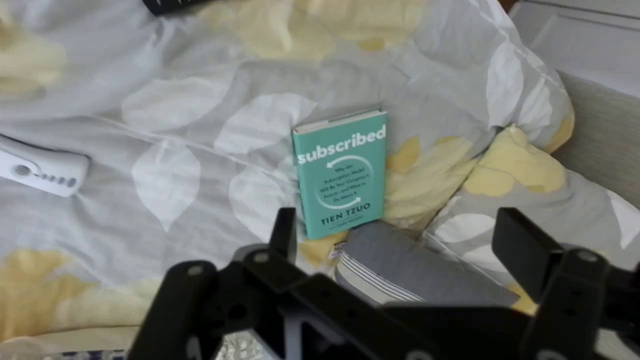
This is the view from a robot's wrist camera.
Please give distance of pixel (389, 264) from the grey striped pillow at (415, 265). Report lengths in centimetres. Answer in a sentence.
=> The distance separating pixel (389, 264) and the grey striped pillow at (415, 265) is roughly 5 centimetres.
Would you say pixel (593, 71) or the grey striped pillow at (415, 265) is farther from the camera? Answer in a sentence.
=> As for pixel (593, 71) and the grey striped pillow at (415, 265), the farther away is pixel (593, 71).
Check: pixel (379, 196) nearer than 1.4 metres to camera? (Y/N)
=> Y.
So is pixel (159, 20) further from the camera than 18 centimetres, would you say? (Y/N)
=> Y.
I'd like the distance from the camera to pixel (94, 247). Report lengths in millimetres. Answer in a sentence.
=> In camera coordinates, pixel (94, 247) has a depth of 553 millimetres.
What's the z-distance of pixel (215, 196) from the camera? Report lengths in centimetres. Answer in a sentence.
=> The range from the camera to pixel (215, 196) is 59 centimetres.
